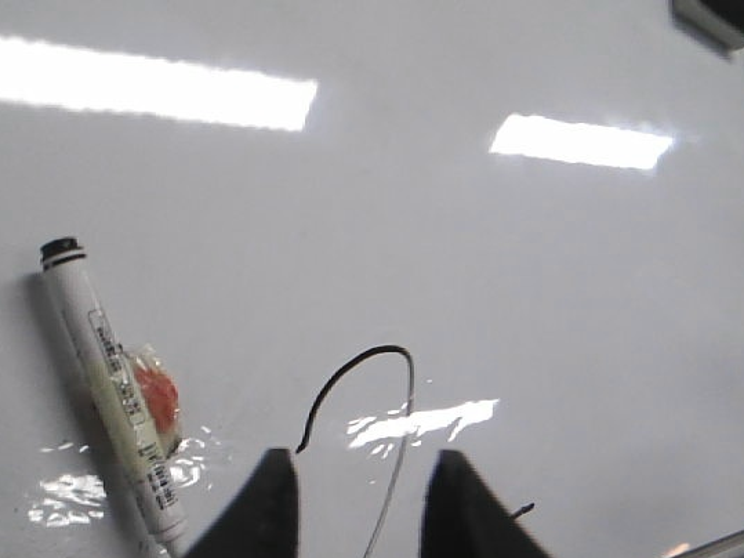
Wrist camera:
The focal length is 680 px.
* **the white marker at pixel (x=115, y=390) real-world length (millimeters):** 120
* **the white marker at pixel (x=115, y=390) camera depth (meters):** 0.251
